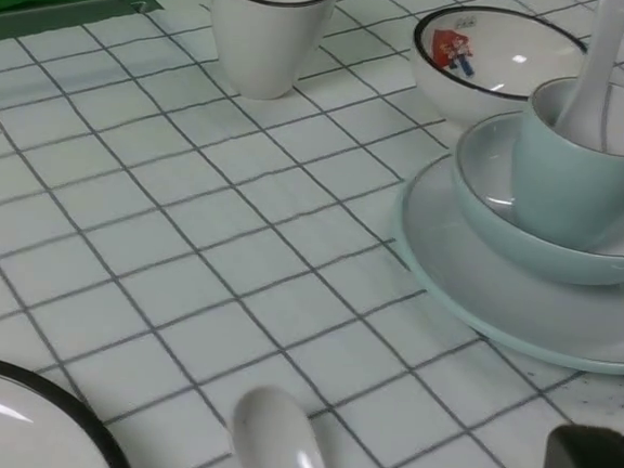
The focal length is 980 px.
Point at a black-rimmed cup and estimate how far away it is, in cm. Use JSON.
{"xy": [268, 43], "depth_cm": 59.0}
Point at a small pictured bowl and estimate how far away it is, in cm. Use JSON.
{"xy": [489, 51], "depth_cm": 65.2}
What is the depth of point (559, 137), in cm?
48.9
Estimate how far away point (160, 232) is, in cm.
51.3
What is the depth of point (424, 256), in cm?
51.4
